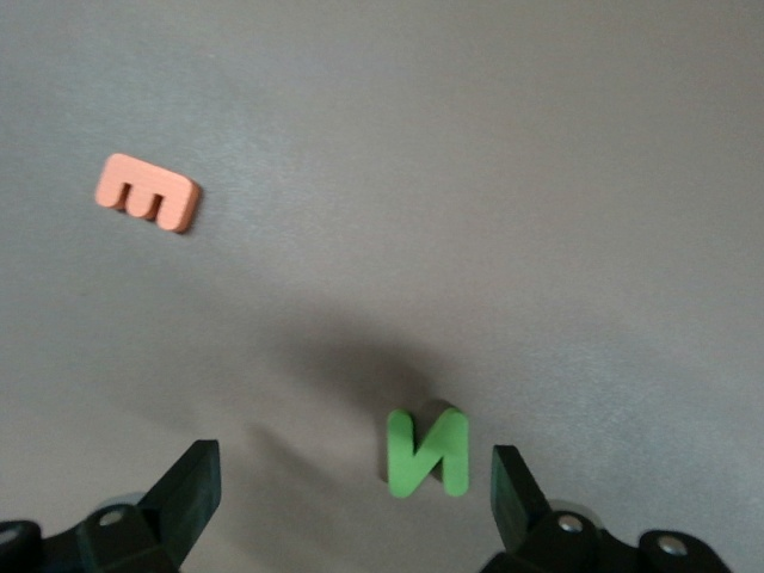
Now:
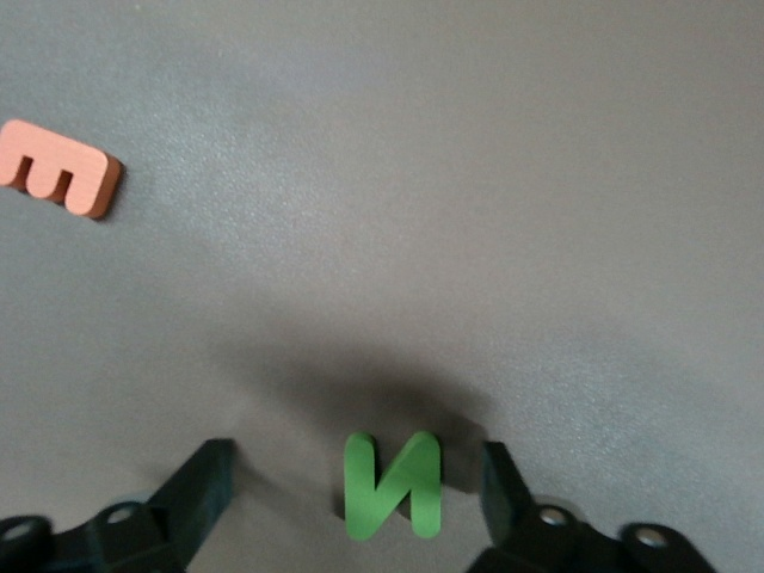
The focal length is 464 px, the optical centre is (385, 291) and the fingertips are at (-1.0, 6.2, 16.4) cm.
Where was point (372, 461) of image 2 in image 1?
[410, 431]
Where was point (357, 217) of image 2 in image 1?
[396, 228]
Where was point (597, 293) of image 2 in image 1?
[600, 290]
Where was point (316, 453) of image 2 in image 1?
[364, 426]
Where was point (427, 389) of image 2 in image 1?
[456, 373]
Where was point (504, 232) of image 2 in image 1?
[520, 239]
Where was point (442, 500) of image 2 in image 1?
[469, 466]
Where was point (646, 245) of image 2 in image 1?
[643, 249]
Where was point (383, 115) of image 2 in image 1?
[417, 141]
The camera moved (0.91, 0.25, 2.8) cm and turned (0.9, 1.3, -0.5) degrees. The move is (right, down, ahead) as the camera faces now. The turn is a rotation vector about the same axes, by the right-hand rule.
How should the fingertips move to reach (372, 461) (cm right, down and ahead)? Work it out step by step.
Match in image 1: (410, 431)
Lens distortion: small
With the camera's turn undone = (410, 431) rotated by (-0.9, -1.3, 0.5) degrees = (398, 439)
Shift in x = 398 - 372 = 26 px
Pixels from centre = 398 - 385 = 13 px
Depth = (focal length * move right - pixels from centre * move ahead) / shift = (464 * 0.91 - 13 * 2.8) / 26 = (422.24 - 36.4) / 26 = 385.84 / 26 = 14.8 cm
Right of the camera = (x - centre x) * depth / focal length = (372 - 385) * 14.8 / 464 = -0.4 cm
Down from the camera = (y - centre y) * depth / focal length = (461 - 291) * 14.8 / 464 = 5.4 cm
Offset = (right, down, depth) - fingertips = (-0.4, 5.4, 14.8) - (-1.0, 6.2, 16.4) = (0.6, -0.8, -1.6) cm
If I closed now, would that point be between the fingertips? yes
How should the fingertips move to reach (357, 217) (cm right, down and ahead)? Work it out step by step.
Match in image 1: (396, 228)
Lens distortion: small
With the camera's turn undone = (396, 228) rotated by (-0.9, -1.3, 0.5) degrees = (386, 235)
Shift in x = 386 - 357 = 29 px
Pixels from centre = 386 - 385 = 1 px
Depth = (focal length * move right - pixels from centre * move ahead) / shift = (464 * 0.91 - 1 * 2.8) / 29 = (422.24 - 2.8) / 29 = 419.44 / 29 = 14.5 cm
Right of the camera = (x - centre x) * depth / focal length = (357 - 385) * 14.5 / 464 = -0.9 cm
Down from the camera = (y - centre y) * depth / focal length = (217 - 291) * 14.5 / 464 = -2.3 cm
Offset = (right, down, depth) - fingertips = (-0.9, -2.3, 14.5) - (-1.0, 6.2, 16.4) = (0.1, -8.5, -1.9) cm
If I closed now, would that point be between the fingertips? no
